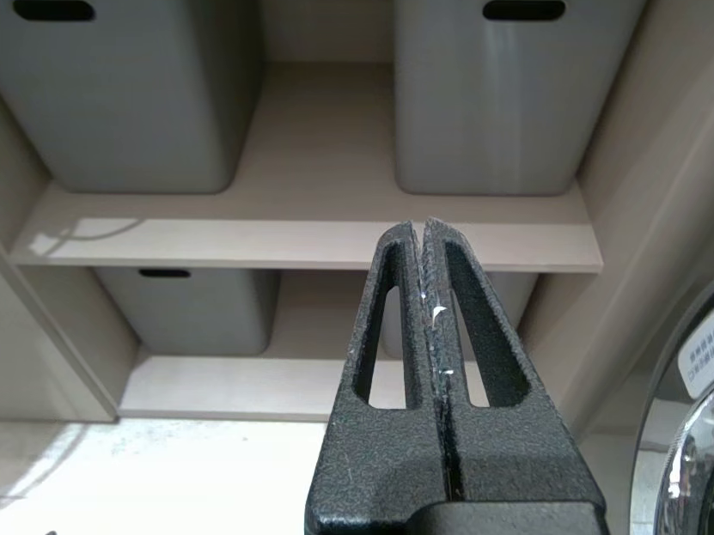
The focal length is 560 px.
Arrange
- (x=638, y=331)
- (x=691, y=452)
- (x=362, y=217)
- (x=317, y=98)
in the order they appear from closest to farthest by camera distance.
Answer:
(x=691, y=452)
(x=638, y=331)
(x=362, y=217)
(x=317, y=98)

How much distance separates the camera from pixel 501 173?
639 millimetres

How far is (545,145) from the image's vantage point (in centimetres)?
60.2

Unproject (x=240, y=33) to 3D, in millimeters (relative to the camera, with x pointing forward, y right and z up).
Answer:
(706, -150, 301)

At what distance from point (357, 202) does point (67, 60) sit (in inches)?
13.41

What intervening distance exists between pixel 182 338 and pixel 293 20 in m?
0.55

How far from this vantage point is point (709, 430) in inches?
16.06

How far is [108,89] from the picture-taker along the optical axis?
571mm

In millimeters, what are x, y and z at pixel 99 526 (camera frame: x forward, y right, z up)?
(840, -388, -391)

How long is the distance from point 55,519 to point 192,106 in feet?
2.21

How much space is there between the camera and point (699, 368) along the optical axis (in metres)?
0.40

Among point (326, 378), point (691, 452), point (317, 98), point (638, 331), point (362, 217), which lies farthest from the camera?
point (326, 378)

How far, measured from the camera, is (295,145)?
75.8 cm

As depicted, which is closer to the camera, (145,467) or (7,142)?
(7,142)

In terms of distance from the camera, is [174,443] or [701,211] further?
[174,443]

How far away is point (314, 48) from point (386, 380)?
565 mm

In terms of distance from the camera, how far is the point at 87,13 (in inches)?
20.49

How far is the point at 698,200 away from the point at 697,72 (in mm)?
103

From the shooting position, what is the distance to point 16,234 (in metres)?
0.65

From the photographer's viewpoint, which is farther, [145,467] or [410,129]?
[145,467]

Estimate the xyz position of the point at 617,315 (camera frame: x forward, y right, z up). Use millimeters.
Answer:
(586, 282, -53)

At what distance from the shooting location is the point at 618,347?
0.62 m

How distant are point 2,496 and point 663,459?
3.048 ft
